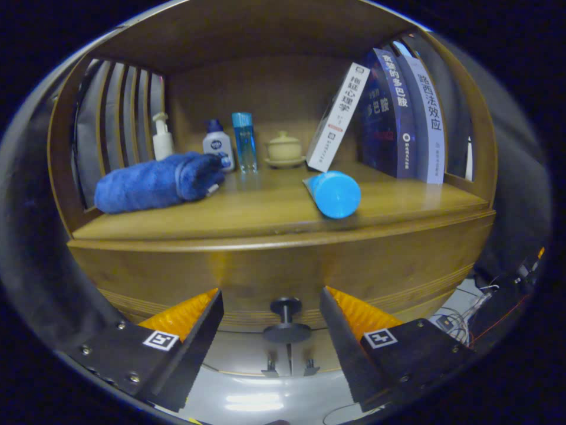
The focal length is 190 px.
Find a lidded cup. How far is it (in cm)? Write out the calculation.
Position in the image: (283, 147)
Opposite edges: (266, 150), (302, 150)
Size in pixels = 302 - 266 = 36 px
Actual size ~ 6.8 cm
Distance from the camera = focal length * actual size / size in pixels = 190 * 6.8 / 36 = 35.9 cm
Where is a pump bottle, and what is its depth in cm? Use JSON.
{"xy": [162, 138], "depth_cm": 32.9}
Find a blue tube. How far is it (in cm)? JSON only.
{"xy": [334, 194], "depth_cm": 12.3}
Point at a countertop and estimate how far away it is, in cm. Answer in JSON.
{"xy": [270, 212], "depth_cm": 15.6}
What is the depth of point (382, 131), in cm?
24.9
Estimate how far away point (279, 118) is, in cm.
40.8
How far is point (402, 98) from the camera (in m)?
0.175
